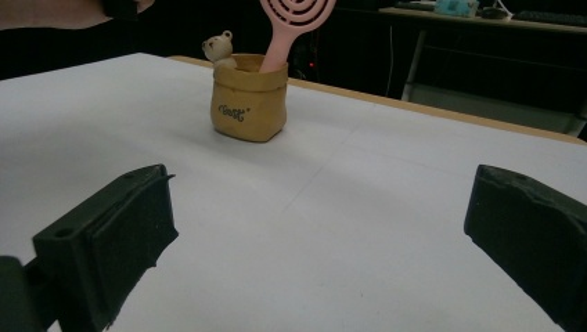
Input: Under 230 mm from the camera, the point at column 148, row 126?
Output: no
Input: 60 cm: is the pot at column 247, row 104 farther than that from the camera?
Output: no
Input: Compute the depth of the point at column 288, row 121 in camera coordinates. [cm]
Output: The point at column 288, row 121 sits about 38.0 cm away.
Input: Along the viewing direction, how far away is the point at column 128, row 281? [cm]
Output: I'd estimate 6.7 cm.
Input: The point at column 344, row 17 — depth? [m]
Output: The depth is 1.165 m.
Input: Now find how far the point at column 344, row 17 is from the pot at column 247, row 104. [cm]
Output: approx 104.0 cm
